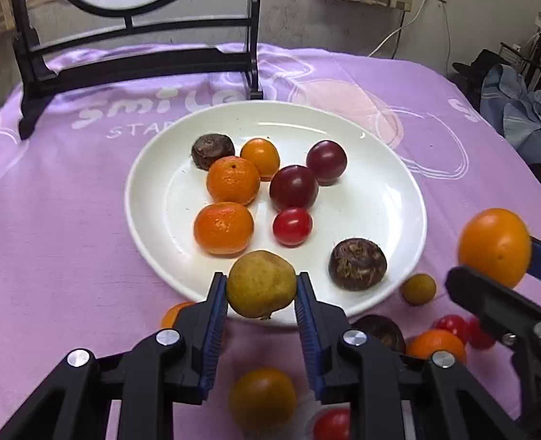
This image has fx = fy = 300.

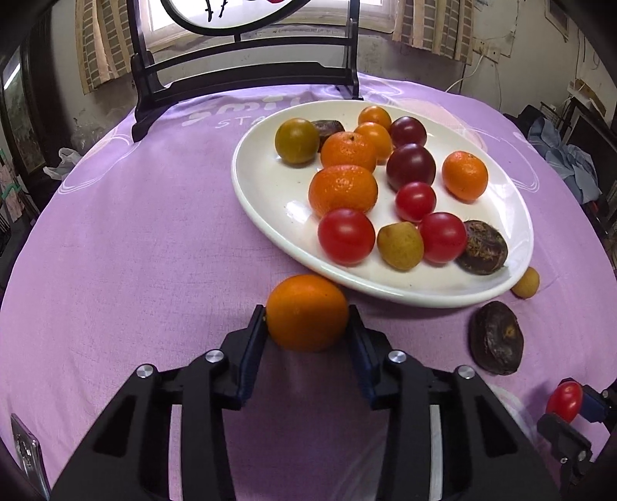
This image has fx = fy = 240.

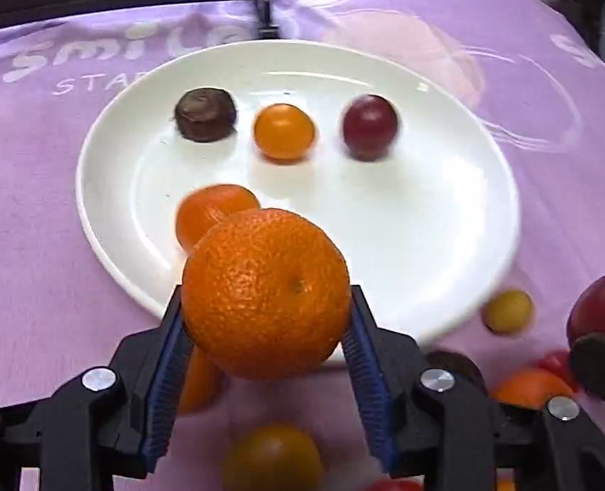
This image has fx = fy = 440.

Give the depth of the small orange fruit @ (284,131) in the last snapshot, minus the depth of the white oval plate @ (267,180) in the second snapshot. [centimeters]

7.8

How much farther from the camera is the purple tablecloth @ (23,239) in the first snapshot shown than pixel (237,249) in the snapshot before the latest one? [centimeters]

5.3

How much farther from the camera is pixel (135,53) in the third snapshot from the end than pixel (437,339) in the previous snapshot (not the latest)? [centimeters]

22.7

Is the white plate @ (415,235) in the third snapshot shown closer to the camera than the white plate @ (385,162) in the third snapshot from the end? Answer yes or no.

Yes.

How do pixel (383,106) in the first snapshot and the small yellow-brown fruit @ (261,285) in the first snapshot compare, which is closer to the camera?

small yellow-brown fruit @ (261,285) in the first snapshot

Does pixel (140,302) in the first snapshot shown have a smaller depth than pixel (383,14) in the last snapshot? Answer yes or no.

Yes.

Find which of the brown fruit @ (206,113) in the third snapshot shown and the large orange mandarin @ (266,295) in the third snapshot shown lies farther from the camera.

brown fruit

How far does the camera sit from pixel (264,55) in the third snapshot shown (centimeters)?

30.8

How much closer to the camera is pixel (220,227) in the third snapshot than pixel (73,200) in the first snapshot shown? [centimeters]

13.1

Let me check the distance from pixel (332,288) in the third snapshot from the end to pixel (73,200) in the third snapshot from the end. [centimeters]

24.5

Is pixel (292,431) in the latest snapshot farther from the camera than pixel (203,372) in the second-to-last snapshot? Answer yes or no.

Yes.

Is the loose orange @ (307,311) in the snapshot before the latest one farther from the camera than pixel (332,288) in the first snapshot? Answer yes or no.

No.

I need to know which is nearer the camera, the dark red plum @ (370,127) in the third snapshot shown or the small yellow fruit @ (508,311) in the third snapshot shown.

small yellow fruit

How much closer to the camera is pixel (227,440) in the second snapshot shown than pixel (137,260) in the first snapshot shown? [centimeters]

12.7

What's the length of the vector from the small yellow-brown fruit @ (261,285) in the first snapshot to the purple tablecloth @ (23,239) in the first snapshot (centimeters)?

24.3

